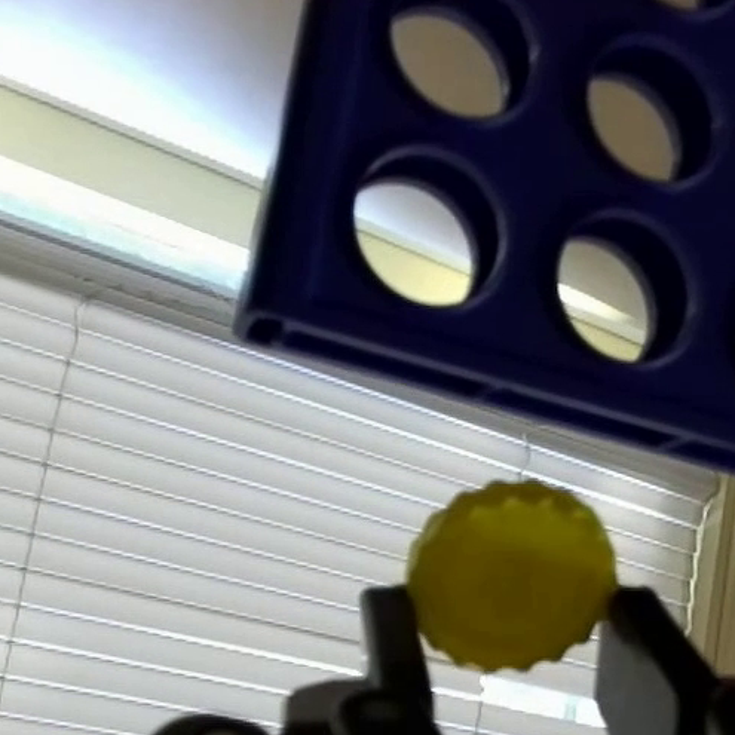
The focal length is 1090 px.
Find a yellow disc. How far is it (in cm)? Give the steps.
Pixel: (513, 556)
Edge pixels: (415, 605), (609, 544)
Apparent size = √((609 − 415)² + (605 − 544)²) = 203 px
Actual size ≈ 3.0 cm
Distance = focal length × actual size / apparent size = 1090 × 3.0 / 203 = 16.1 cm
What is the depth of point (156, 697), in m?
0.67
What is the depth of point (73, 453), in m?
0.66
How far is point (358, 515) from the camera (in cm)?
74.0
